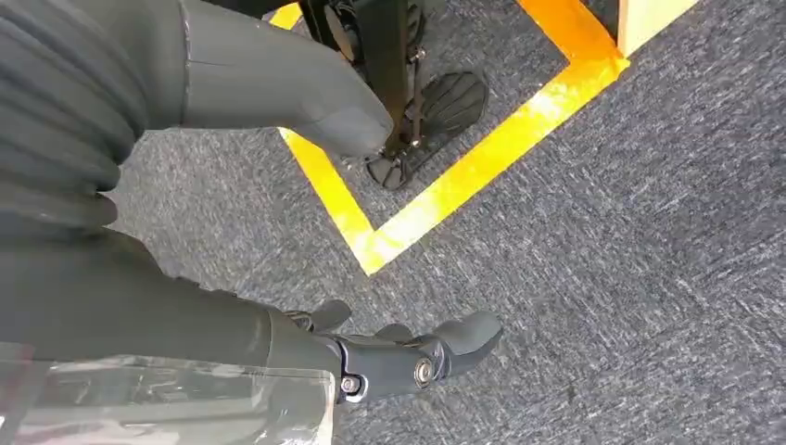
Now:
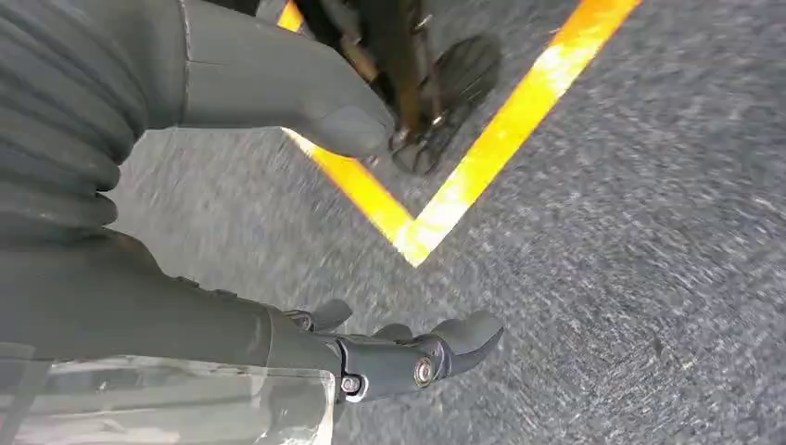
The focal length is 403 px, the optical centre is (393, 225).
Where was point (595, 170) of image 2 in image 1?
[550, 222]
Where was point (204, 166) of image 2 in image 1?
[176, 129]
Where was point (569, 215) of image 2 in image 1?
[518, 258]
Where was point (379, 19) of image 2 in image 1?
[376, 45]
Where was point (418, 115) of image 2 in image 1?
[399, 133]
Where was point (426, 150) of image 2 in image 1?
[399, 168]
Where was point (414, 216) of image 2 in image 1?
[376, 227]
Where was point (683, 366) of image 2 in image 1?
[589, 416]
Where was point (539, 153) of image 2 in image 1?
[504, 194]
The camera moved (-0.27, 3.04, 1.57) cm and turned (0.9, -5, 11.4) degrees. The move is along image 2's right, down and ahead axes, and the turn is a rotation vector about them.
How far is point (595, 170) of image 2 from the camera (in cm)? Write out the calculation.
In image 1: (550, 222)
Lens distortion: small
With the camera's turn undone = (550, 222) rotated by (-0.9, 5, -11.4) degrees = (588, 193)
Parallax in y = 193 - 170 = 23 px
Pixels from centre = 193 - 225 = -32 px
Depth = (focal length × move down - pixels from centre × move ahead) / parallax = (403 × 3.04 - (-32) × 1.57) / 23 = (1225.12 - (-50.24)) / 23 = 1275.36 / 23 = 55.5 cm
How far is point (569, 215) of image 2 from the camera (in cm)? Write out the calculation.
In image 1: (518, 258)
Lens distortion: small
With the camera's turn undone = (518, 258) rotated by (-0.9, 5, -11.4) degrees = (563, 236)
Parallax in y = 236 - 215 = 21 px
Pixels from centre = 236 - 225 = 11 px
Depth = (focal length × move down - pixels from centre × move ahead) / parallax = (403 × 3.04 - 11 × 1.57) / 21 = (1225.12 - 17.27) / 21 = 1207.85 / 21 = 57.5 cm
